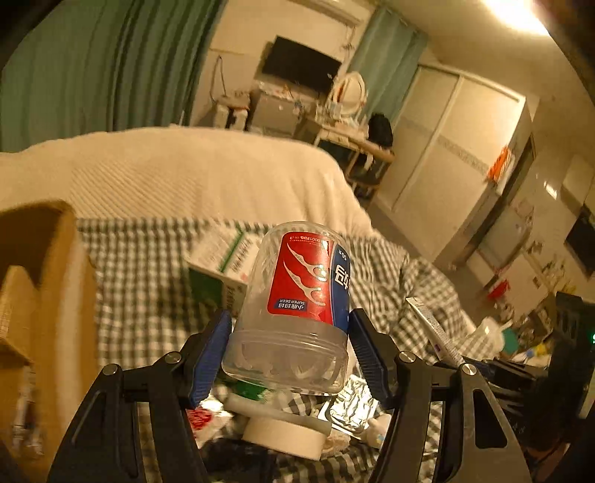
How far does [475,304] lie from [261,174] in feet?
8.487

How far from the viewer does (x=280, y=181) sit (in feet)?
1.724

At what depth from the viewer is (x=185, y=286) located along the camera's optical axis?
0.298m

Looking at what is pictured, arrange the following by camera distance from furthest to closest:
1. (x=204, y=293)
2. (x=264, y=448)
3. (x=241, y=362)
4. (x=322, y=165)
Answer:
1. (x=322, y=165)
2. (x=204, y=293)
3. (x=264, y=448)
4. (x=241, y=362)

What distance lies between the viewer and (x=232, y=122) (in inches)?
61.18

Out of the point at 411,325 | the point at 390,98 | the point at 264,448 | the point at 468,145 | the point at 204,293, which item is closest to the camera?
the point at 264,448

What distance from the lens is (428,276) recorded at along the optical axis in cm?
42.7

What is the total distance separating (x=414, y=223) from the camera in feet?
6.987

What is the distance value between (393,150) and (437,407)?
107.85 inches

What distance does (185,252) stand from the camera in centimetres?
33.0

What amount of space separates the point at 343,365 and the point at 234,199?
392 mm

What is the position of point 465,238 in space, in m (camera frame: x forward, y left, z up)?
(1.881, -1.847, 0.163)

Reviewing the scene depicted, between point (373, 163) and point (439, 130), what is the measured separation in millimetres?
858

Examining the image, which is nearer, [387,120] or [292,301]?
[292,301]

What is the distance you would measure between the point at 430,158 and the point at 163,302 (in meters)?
2.500

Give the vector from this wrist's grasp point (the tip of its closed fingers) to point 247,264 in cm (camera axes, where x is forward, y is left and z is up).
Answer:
(12.3, 4.6, 2.3)

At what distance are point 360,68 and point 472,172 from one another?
151.8cm

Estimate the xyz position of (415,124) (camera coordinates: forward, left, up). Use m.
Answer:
(1.970, -1.415, 1.454)

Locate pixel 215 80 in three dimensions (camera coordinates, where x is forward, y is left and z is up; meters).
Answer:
(1.535, 0.659, 1.563)

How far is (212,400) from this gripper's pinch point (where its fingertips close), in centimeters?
16.7

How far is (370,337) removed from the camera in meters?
0.085

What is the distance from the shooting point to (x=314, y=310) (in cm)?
9.2

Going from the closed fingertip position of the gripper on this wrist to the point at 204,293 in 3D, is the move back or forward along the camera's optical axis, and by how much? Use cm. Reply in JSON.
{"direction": "forward", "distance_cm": 14.0}

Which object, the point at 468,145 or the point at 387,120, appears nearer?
the point at 468,145

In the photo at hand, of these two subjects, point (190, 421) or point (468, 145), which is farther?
point (468, 145)

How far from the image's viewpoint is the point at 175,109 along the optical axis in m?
1.631

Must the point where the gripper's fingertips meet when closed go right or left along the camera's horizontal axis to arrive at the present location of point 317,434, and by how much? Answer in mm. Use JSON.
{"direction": "right", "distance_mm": 27}
